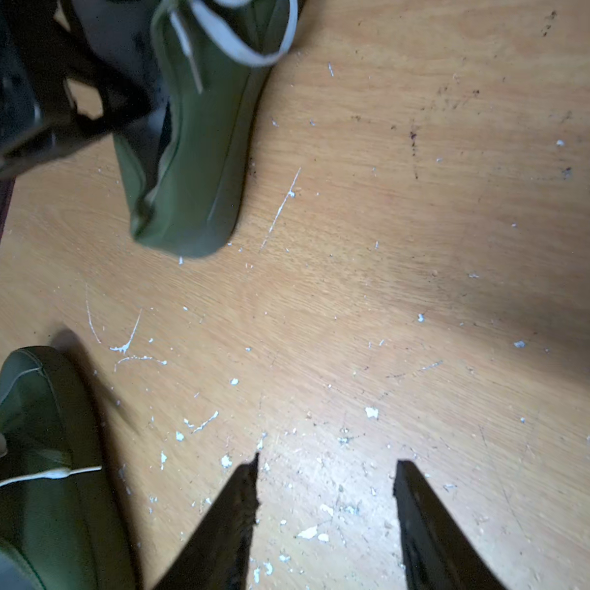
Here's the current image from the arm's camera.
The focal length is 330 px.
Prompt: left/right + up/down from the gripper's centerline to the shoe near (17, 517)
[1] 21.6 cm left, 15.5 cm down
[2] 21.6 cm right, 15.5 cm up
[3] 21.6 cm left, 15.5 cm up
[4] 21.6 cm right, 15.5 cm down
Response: [1] 21.6 cm left, 15.5 cm down

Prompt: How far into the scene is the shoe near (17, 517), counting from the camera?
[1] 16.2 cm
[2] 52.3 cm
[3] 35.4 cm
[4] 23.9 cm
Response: [4] 23.9 cm

